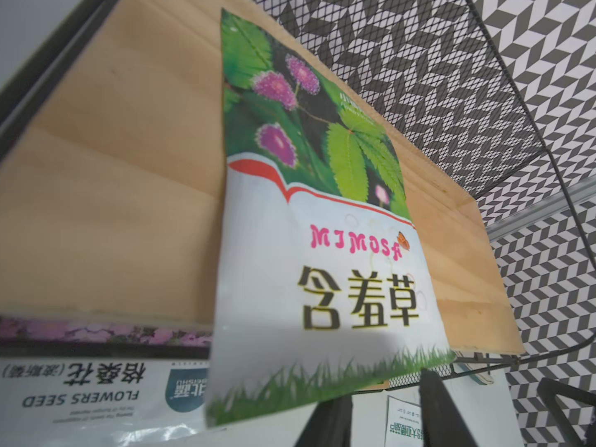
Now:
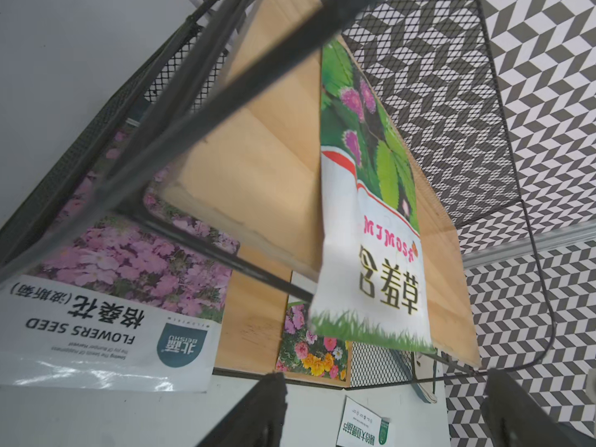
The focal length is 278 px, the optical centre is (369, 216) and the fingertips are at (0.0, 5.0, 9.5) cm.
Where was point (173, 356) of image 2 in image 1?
[183, 400]
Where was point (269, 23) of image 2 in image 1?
[129, 25]
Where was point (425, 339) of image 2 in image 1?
[438, 347]
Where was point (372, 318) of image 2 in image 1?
[336, 358]
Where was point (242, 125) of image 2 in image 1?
[70, 167]
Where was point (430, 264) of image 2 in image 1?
[433, 252]
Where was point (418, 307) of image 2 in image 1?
[419, 312]
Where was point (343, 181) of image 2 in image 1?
[255, 195]
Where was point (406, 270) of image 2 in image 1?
[391, 273]
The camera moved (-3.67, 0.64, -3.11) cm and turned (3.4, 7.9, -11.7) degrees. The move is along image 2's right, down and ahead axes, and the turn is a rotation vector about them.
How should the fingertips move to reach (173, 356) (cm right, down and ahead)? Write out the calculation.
Same point in image 1: (183, 400)
Lens distortion: small
With the camera's turn undone = (183, 400) rotated by (-3.4, -7.9, 11.7) degrees = (69, 396)
Shift in x = 69 - 173 = -104 px
Pixels from centre = 69 - 369 = -300 px
Depth = (focal length * move right - pixels from centre * move ahead) / shift = (278 * (-3.67) - (-300) * (-3.11)) / (-104) = (-1020.26 - 933) / (-104) = -1953.26 / (-104) = 18.8 cm
Right of the camera ~ -13.4 cm
Down from the camera ~ 8.8 cm
From the fingertips = (right, down, depth) - fingertips = (-13.4, 8.8, 18.8) - (0.0, 5.0, 9.5) = (-13.4, 3.8, 9.3) cm
Is that point where the fingertips would close? no
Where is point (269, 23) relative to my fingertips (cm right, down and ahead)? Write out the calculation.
Same point in image 1: (129, 25)
Lens distortion: small
With the camera's turn undone = (129, 25) rotated by (-3.4, -7.9, 11.7) degrees = (116, -26)
Shift in x = 116 - 269 = -153 px
Pixels from centre = 116 - 369 = -253 px
Depth = (focal length * move right - pixels from centre * move ahead) / shift = (278 * (-3.67) - (-253) * (-3.11)) / (-153) = (-1020.26 - 786.83) / (-153) = -1807.09 / (-153) = 11.8 cm
Right of the camera ~ -4.3 cm
Down from the camera ~ -7.7 cm
From the fingertips = (right, down, depth) - fingertips = (-4.3, -7.7, 11.8) - (0.0, 5.0, 9.5) = (-4.3, -12.7, 2.3) cm
Is that point where the fingertips would close? no
